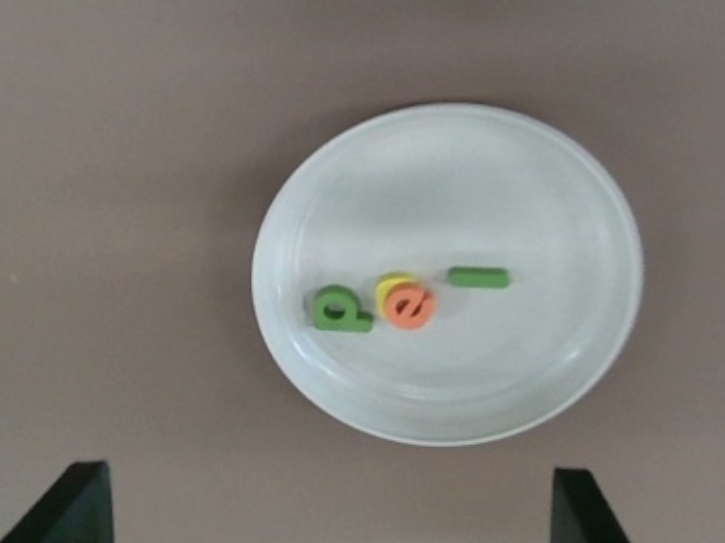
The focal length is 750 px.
1. Do you see a beige plate anywhere? True or false?
true
2. Which is closer: the spot at pixel (584, 78), the spot at pixel (716, 429)?
the spot at pixel (584, 78)
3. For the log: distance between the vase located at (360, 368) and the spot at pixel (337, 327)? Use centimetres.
vase not visible
